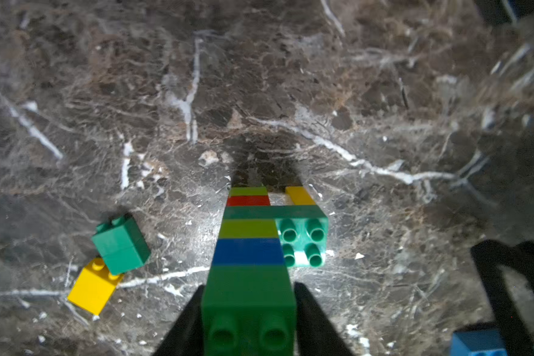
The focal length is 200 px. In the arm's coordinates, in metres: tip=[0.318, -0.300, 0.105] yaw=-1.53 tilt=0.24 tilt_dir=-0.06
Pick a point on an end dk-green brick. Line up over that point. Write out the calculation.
End dk-green brick: at (246, 302)
Where the gripper would land: (245, 212)
Gap right in the picture ≈ -0.001 m
Gap up in the picture ≈ 0.018 m, ignoring height (the point only appears below the landing spot because of the viewpoint)
Picture right, in the arm's axes = (cos(yaw), sin(yaw)) = (cos(-1.53), sin(-1.53)) = (0.041, -0.999)
Picture up, in the arm's axes = (-sin(yaw), cos(yaw)) = (0.999, 0.041)
Move = gap right × picture right + gap up × picture up = -0.001 × (0.041, -0.999) + 0.018 × (0.999, 0.041) = (0.018, 0.002) m
Goal = tip + move = (0.318, -0.300) + (0.018, 0.002) = (0.336, -0.298) m
Distance to move = √(0.018² + 0.002²) = 0.018 m
Lined up before moving (within 0.02 m)? 0.018 < 0.02, so yes
